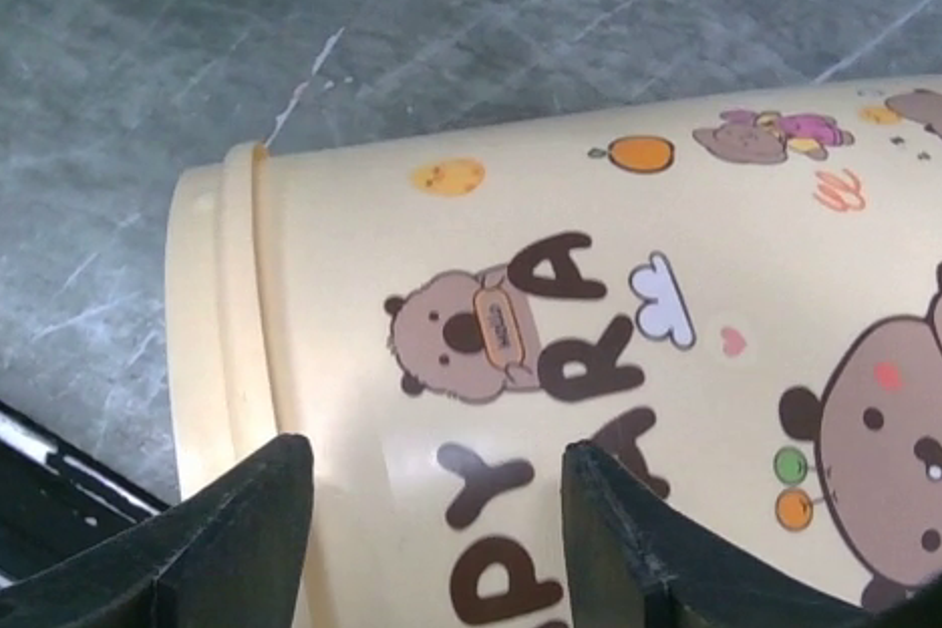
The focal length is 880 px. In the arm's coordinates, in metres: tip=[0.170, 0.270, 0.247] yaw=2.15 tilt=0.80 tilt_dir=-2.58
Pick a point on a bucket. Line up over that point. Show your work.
Bucket: at (872, 298)
Where the gripper would land: (437, 451)
Gap right in the image: about 0.083 m
Gap up in the image: about 0.027 m
Image right, in the arm's axes = (cos(yaw), sin(yaw)) = (cos(2.15), sin(2.15)) = (-0.547, 0.837)
Image up, in the arm's axes = (-sin(yaw), cos(yaw)) = (-0.837, -0.547)
Move = gap right * image right + gap up * image up = 0.083 * (-0.547, 0.837) + 0.027 * (-0.837, -0.547) = (-0.068, 0.055) m
New position = tip + move = (0.170, 0.270) + (-0.068, 0.055) = (0.102, 0.325) m
Distance to move = sqrt((-0.068)^2 + 0.055^2) = 0.087 m
Lined up before moving (within 0.02 m)? 0.087 >= 0.02, so no
